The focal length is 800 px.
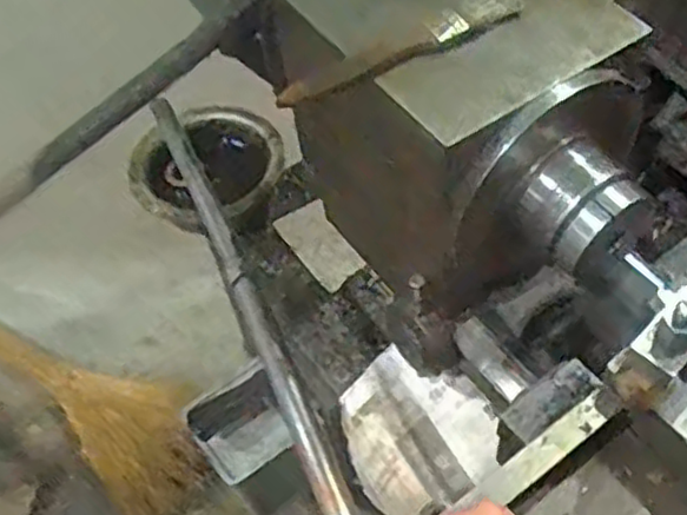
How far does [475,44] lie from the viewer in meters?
0.44

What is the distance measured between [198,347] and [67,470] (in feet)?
1.14

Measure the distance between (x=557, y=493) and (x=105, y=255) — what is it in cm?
147.1

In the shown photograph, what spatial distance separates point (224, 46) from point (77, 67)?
416 millimetres

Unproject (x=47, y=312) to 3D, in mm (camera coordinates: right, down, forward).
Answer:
(-601, 113, 1752)

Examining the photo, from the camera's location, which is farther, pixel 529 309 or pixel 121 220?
pixel 121 220

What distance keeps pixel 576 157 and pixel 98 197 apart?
1374 millimetres

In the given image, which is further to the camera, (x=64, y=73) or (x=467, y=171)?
(x=64, y=73)

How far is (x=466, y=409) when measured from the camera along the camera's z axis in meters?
0.60

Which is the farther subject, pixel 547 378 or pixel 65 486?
pixel 65 486

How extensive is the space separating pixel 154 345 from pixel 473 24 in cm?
129.1

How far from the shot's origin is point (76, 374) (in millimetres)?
1463

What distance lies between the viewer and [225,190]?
0.79 m

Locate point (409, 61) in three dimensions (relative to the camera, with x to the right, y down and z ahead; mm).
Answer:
(37, -108, 436)

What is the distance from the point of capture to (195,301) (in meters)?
1.65

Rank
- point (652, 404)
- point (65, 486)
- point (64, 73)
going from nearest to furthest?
point (652, 404) → point (64, 73) → point (65, 486)

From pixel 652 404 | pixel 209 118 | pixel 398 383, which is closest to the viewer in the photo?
pixel 652 404

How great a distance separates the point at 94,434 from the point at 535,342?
104.5cm

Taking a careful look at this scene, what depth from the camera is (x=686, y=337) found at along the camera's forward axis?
38.2 centimetres

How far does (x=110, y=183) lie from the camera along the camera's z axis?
5.433 feet

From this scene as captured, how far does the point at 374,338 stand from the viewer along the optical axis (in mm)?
704

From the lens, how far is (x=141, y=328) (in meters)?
1.60

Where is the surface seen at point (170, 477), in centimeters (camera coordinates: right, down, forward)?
(-27.3, 35.3, 134.3)
